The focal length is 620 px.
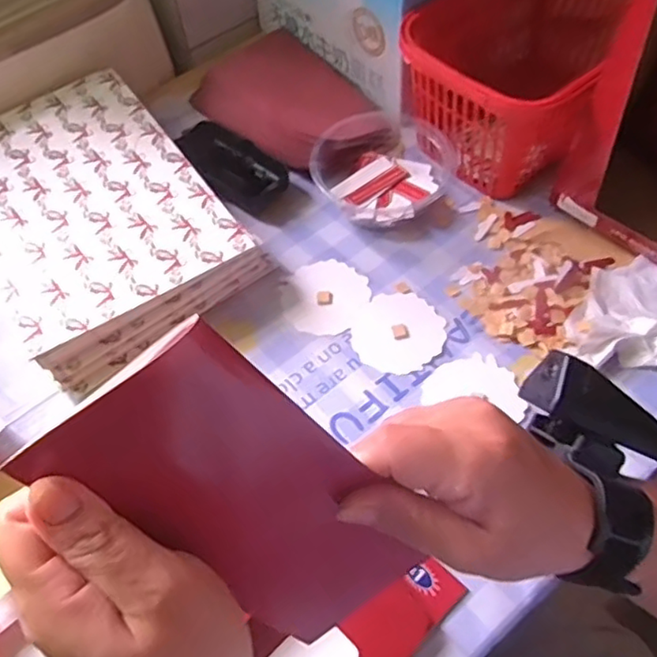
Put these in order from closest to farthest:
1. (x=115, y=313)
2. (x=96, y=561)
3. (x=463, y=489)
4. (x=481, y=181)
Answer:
(x=96, y=561) < (x=463, y=489) < (x=115, y=313) < (x=481, y=181)

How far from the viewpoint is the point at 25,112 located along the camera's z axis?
55.3 centimetres

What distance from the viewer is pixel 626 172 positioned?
1.757ft

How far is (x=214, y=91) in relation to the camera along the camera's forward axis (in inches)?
24.44

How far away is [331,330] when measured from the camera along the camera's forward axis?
0.472 m

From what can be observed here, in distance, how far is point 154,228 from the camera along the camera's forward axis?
47.3cm

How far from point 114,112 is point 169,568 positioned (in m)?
0.452

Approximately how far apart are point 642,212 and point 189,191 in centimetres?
38.5

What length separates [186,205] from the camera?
1.591 feet

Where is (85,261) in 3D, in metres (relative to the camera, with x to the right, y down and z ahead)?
(-0.178, -0.048, 0.457)

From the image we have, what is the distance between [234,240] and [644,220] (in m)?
0.355

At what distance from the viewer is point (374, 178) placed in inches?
21.05

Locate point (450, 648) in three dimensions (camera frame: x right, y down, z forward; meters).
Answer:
(0.071, 0.185, 0.346)

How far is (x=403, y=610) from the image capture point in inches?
13.64

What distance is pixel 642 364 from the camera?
0.439 meters

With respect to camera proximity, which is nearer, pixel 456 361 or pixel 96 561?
pixel 96 561

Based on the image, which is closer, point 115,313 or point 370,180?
point 115,313

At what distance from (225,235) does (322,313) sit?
0.307 feet

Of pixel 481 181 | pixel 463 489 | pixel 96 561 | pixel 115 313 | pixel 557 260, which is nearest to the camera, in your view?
pixel 96 561

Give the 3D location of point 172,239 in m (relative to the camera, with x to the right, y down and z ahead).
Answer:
(-0.116, -0.065, 0.465)

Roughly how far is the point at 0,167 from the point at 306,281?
0.271 m

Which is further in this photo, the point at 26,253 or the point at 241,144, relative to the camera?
the point at 241,144

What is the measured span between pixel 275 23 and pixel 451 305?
0.387 m
